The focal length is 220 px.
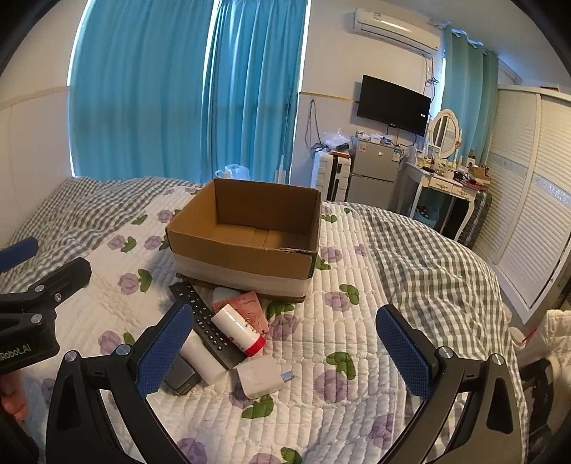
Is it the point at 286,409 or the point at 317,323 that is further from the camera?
the point at 317,323

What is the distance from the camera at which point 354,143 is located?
5.444 feet

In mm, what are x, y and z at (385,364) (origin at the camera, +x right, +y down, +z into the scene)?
(133, 164, 233)

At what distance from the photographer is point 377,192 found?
5.850 feet

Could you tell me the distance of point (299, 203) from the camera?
1.438ft

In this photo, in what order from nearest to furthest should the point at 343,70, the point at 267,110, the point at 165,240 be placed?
the point at 165,240 < the point at 343,70 < the point at 267,110

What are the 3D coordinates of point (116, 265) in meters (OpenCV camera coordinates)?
(-0.310, 0.048, 0.316)

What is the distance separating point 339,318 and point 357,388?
0.373 ft

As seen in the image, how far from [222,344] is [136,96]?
1.50 meters

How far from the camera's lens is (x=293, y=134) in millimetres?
1998

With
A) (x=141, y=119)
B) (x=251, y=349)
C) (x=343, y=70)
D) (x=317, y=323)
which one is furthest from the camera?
(x=343, y=70)

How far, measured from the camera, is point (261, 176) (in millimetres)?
2291

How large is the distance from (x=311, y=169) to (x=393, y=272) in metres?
1.92

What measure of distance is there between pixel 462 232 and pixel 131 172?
3.00 metres

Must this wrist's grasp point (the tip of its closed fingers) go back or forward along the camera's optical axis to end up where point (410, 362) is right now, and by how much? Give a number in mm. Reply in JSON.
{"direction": "back", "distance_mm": 64}

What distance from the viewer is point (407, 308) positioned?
326mm

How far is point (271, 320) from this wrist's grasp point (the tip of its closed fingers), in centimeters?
21.7

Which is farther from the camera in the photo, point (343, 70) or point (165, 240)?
point (343, 70)

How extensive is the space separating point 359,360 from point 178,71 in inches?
80.50

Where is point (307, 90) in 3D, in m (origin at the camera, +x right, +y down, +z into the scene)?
(0.221, -1.427, 1.756)

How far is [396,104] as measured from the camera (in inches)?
63.20

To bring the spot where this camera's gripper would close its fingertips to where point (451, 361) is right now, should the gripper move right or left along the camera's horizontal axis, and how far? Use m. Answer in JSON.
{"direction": "right", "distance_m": 0.060}

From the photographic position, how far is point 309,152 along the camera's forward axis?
6.753ft

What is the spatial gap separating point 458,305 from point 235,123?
7.621 feet

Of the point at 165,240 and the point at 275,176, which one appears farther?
the point at 275,176

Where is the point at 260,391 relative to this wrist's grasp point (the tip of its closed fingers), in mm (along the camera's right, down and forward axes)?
(-31, 149, 94)

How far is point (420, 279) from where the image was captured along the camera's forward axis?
0.34 metres
